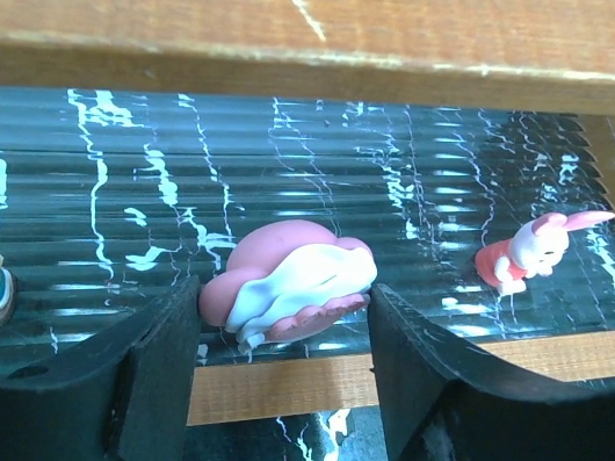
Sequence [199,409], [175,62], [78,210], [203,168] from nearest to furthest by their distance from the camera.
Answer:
[175,62] → [199,409] → [78,210] → [203,168]

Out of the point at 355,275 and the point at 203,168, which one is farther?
the point at 203,168

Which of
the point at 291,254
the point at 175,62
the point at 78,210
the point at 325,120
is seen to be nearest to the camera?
the point at 175,62

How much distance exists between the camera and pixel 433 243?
23.3 centimetres

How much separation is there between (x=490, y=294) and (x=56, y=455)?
0.214 m

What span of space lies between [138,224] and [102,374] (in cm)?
14.1

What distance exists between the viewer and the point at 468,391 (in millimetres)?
68

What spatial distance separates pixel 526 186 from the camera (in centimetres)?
26.2

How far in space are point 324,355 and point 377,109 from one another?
14.0cm

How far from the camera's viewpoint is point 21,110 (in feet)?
0.681

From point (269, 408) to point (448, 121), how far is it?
0.190 m

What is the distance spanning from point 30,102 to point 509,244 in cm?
22.7

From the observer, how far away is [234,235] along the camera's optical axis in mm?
210

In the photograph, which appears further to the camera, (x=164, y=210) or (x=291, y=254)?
(x=164, y=210)

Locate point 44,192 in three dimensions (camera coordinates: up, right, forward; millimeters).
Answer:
(17, -117, 196)

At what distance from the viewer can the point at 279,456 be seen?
18.0cm

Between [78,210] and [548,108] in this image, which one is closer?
[548,108]

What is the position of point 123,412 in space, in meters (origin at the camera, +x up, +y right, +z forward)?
(-0.030, -0.031, 0.074)

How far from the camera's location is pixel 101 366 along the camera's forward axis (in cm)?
7.4

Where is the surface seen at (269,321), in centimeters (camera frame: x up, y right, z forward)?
(-2.6, -1.1, 13.1)

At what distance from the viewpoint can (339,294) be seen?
5.42 inches

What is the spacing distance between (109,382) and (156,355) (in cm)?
2.3

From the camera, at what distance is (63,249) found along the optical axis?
18.9cm
